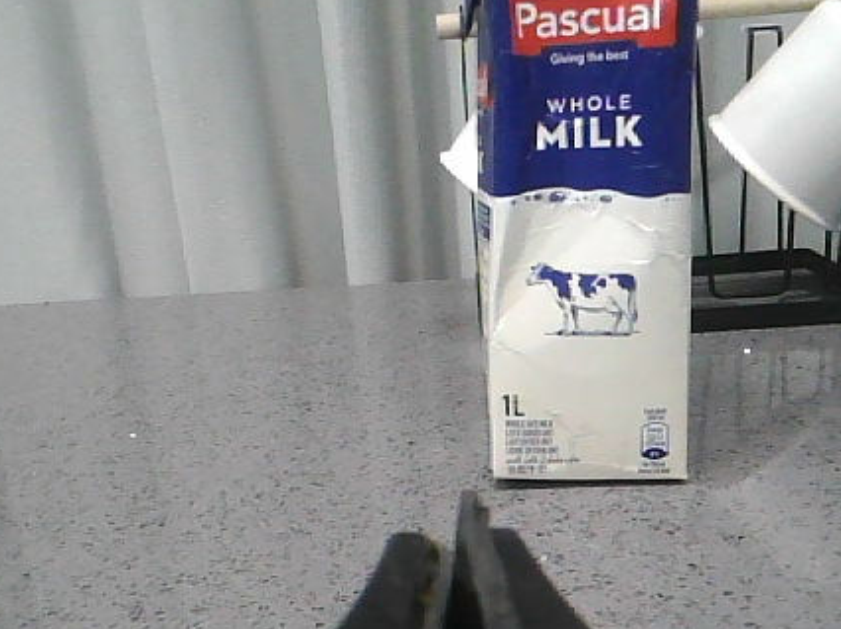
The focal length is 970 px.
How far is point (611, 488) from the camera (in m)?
0.369
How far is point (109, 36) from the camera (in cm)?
67.2
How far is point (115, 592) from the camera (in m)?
0.325
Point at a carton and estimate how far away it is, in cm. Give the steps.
Position in the image: (589, 24)
Edges: (478, 211), (689, 211)
Size in the image = 689 - 478 = 211 px
Physical size ≈ 7.4 cm
Depth = focal length · physical size / size in the image = 970 · 7.4 / 211 = 34.0 cm
